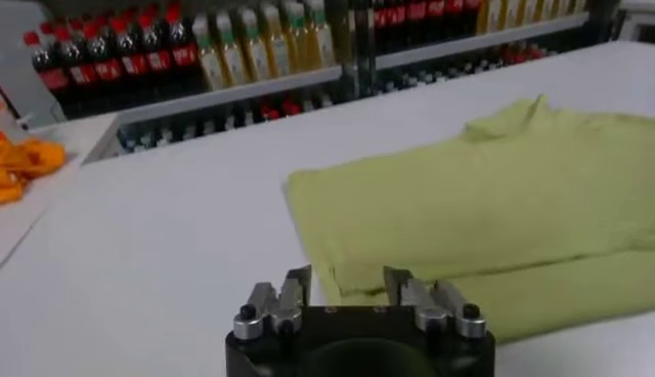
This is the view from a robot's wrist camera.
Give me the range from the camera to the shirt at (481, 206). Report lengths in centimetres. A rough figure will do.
37cm.
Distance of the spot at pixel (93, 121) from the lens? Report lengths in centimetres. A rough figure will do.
77cm.
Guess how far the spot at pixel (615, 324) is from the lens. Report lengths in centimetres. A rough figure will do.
25cm.
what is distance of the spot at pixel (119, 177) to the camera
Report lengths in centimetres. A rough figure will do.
53cm.
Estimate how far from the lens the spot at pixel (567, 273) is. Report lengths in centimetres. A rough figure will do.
29cm.
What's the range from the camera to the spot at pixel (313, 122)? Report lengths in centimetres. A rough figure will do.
60cm.
